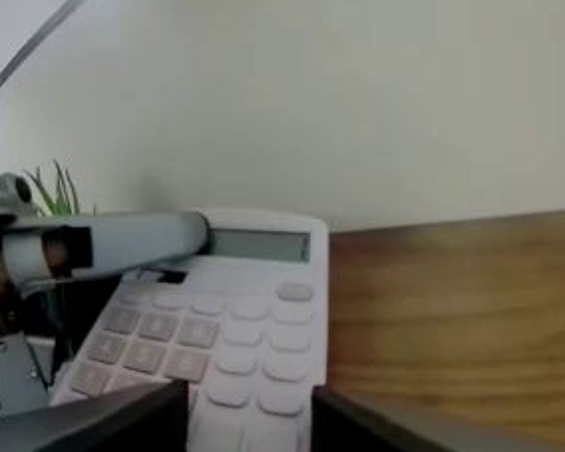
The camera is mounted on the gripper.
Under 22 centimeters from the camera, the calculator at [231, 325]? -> yes
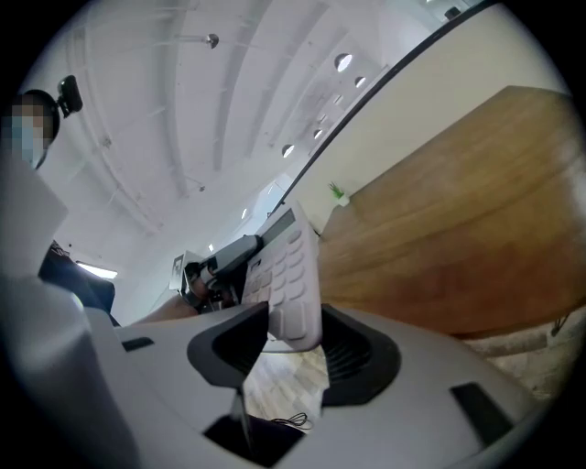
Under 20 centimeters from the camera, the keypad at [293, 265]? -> yes
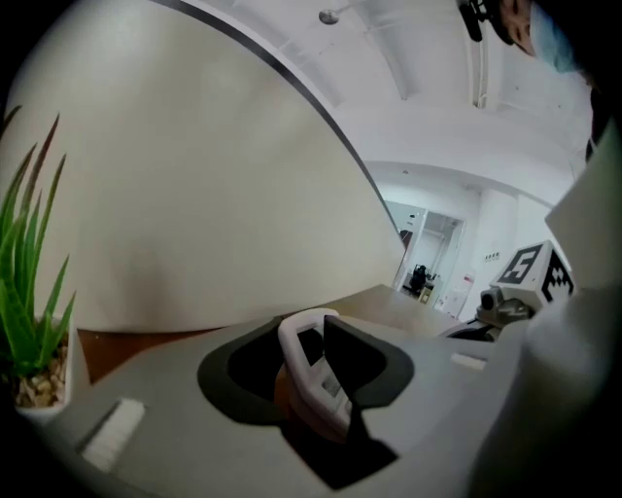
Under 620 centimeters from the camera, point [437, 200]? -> yes
